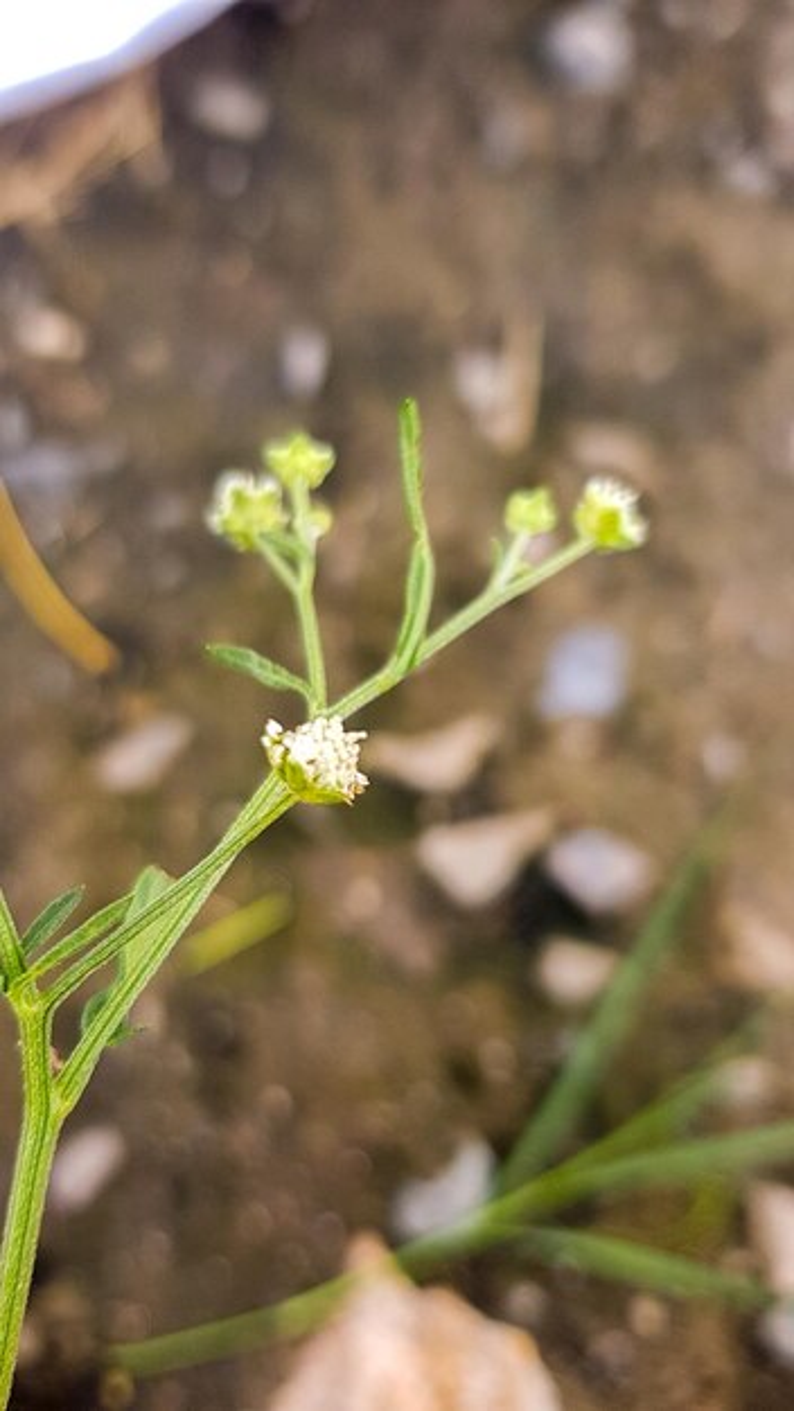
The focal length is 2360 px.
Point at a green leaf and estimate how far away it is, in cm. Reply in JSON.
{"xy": [607, 1022], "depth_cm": 16.7}
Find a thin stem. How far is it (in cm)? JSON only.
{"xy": [161, 938], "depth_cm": 11.1}
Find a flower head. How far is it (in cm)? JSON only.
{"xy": [316, 758], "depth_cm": 10.4}
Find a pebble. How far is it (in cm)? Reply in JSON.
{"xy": [481, 855], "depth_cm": 17.7}
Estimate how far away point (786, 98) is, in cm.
22.4
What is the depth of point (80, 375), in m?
0.20
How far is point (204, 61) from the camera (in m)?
0.22
